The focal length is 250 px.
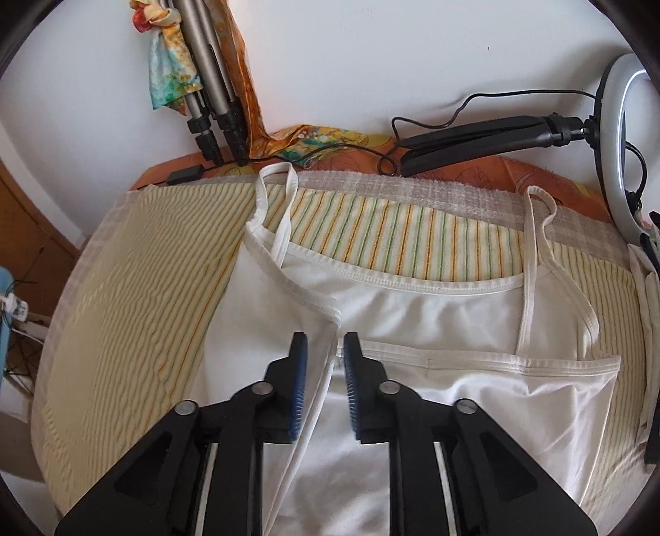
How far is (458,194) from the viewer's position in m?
0.189

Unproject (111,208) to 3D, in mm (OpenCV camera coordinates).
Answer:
(-402, -121, 339)

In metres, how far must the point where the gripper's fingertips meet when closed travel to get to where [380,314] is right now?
0.038

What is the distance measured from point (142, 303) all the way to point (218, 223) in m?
0.106

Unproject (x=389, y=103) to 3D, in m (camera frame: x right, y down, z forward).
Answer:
(0.069, -0.182, 0.221)

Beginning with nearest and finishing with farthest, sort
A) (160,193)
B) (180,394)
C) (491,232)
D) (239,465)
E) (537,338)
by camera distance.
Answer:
(239,465), (537,338), (180,394), (491,232), (160,193)

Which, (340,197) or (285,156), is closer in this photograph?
(340,197)

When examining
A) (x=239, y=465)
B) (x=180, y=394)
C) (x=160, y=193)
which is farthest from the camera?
(x=160, y=193)

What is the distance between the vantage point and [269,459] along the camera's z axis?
0.110 m

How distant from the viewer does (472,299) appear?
0.140 m

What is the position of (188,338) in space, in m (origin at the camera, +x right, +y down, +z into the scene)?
(-0.100, 0.048, 0.161)

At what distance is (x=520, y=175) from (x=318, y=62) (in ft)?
0.812

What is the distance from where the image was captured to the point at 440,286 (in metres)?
0.149

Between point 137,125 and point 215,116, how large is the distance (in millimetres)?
250

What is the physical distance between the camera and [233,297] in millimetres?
151

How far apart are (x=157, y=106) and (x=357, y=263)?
0.287 meters

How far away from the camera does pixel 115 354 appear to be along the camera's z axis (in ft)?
0.542

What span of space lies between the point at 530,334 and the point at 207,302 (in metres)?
0.226

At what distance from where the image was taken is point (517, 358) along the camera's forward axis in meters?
0.112

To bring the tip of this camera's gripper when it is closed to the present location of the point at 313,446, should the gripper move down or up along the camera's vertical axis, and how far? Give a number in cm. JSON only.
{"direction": "down", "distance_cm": 5.5}

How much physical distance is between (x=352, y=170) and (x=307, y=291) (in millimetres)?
148

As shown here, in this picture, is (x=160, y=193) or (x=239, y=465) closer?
(x=239, y=465)

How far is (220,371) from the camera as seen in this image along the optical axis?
128 millimetres

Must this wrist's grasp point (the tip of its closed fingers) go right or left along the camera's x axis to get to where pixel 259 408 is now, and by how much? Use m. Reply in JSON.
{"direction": "left", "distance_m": 0.022}

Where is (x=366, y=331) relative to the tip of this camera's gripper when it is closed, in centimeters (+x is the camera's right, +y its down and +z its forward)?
(2.3, -0.2, 1.4)

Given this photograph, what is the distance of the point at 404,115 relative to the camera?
229 millimetres
